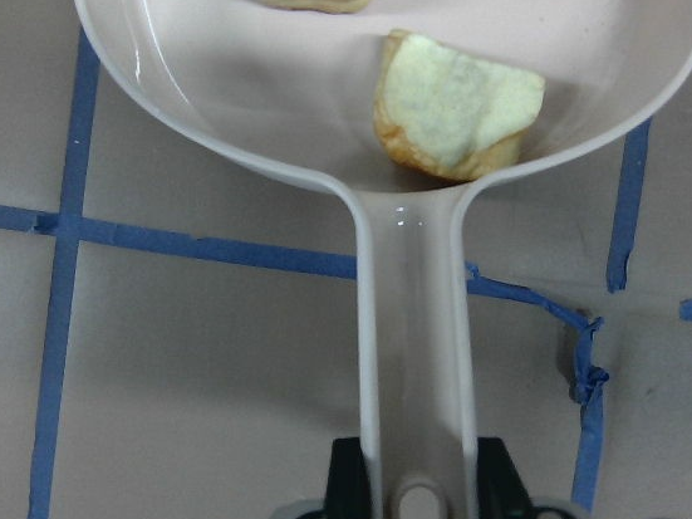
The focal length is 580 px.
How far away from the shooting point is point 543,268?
9.77 inches

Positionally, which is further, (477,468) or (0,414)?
(0,414)

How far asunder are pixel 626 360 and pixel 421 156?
0.424 ft

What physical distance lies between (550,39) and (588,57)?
0.051 feet

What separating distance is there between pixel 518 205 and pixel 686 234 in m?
0.07

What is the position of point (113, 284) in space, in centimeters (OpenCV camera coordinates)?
(-10.0, 1.1, 25.6)

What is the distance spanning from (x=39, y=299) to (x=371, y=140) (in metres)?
0.16

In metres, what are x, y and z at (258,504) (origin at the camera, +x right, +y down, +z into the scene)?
(-0.038, 0.106, 0.253)

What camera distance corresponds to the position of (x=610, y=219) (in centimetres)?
24.7

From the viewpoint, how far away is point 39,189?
0.26 metres

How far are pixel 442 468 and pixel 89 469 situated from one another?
0.18m

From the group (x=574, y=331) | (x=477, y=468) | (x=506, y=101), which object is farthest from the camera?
(x=574, y=331)

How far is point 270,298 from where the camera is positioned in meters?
0.25

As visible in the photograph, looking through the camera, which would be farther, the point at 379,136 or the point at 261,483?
the point at 261,483

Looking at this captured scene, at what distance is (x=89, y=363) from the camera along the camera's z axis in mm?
256

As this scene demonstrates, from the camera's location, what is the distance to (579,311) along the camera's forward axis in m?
0.25

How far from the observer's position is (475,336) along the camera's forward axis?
9.81 inches

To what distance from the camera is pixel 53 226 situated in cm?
25.7

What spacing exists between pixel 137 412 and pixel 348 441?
5.38 inches

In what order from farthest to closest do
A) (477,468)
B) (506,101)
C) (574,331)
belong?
(574,331)
(506,101)
(477,468)

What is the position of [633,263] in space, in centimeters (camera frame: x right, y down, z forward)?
(12.4, 0.2, 24.6)

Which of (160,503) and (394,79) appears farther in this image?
(160,503)

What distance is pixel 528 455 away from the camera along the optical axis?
9.77 inches
